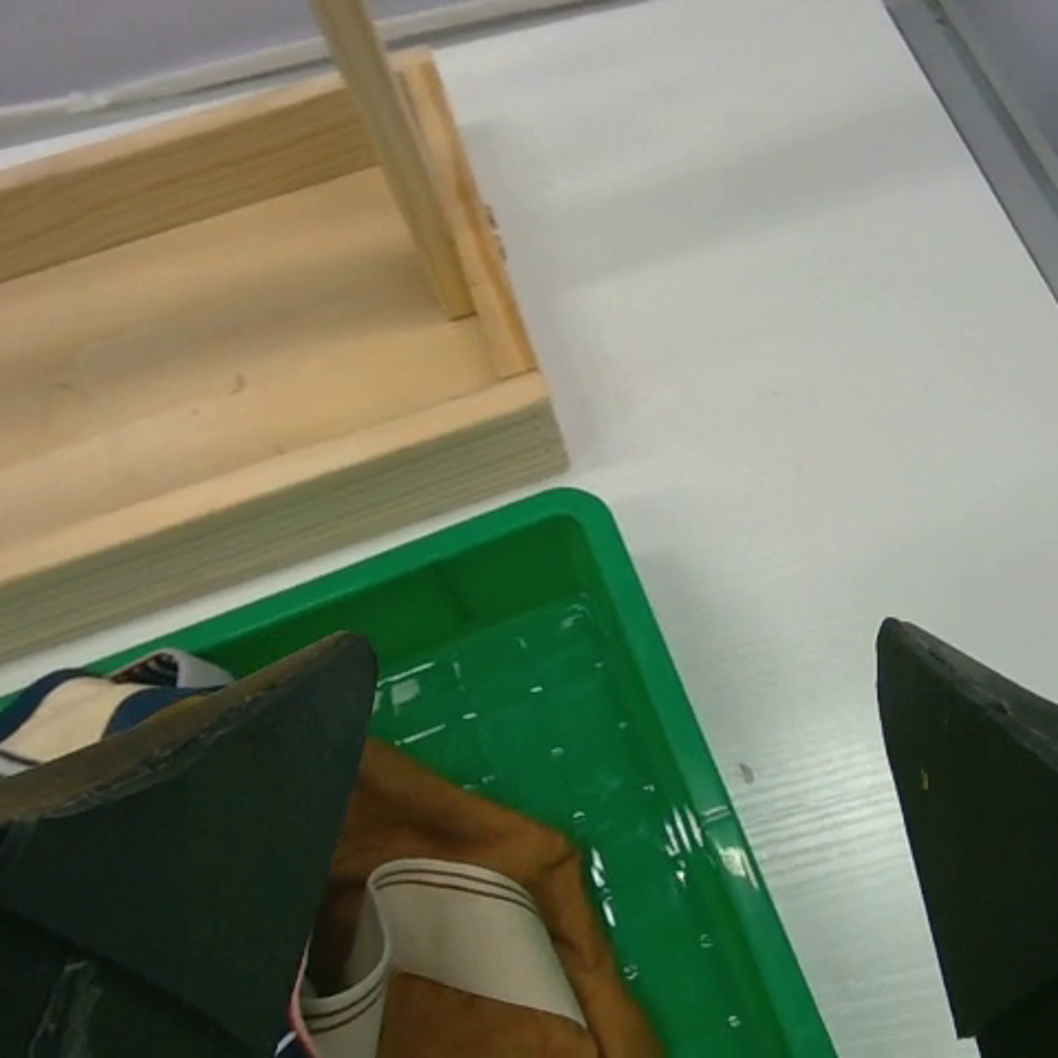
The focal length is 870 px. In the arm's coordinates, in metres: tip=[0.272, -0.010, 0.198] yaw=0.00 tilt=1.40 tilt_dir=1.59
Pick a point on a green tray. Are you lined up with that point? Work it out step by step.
Green tray: pixel (527, 684)
Going straight down, the gripper lands at: (680, 807)
Error right in the image ~ -0.061 m
Error up in the image ~ 0.059 m
Image right, in the arm's axes = (cos(yaw), sin(yaw)) = (cos(0.00), sin(0.00)) = (1.000, 0.000)
Image up, in the arm's axes = (-sin(yaw), cos(yaw)) = (0.000, 1.000)
Move = error right * image right + error up * image up = -0.061 * (1.000, 0.000) + 0.059 * (0.000, 1.000) = (-0.061, 0.059) m
Goal = tip + move = (0.272, -0.010) + (-0.061, 0.059) = (0.211, 0.049) m
Distance to move = sqrt((-0.061)**2 + 0.059**2) = 0.085 m
Lined up (within 0.02 m)? 0.085 >= 0.02, so no
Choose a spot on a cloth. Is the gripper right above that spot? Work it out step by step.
Cloth: pixel (411, 814)
Going straight down, the gripper lands at: (680, 807)
Error right in the image ~ -0.095 m
Error up in the image ~ 0.008 m
Image right, in the arm's axes = (cos(yaw), sin(yaw)) = (cos(0.00), sin(0.00)) = (1.000, 0.000)
Image up, in the arm's axes = (-sin(yaw), cos(yaw)) = (0.000, 1.000)
Move = error right * image right + error up * image up = -0.095 * (1.000, 0.000) + 0.008 * (0.000, 1.000) = (-0.095, 0.008) m
Goal = tip + move = (0.272, -0.010) + (-0.095, 0.008) = (0.177, -0.002) m
Distance to move = sqrt((-0.095)**2 + 0.008**2) = 0.095 m
Lined up (within 0.02 m)? 0.095 >= 0.02, so no
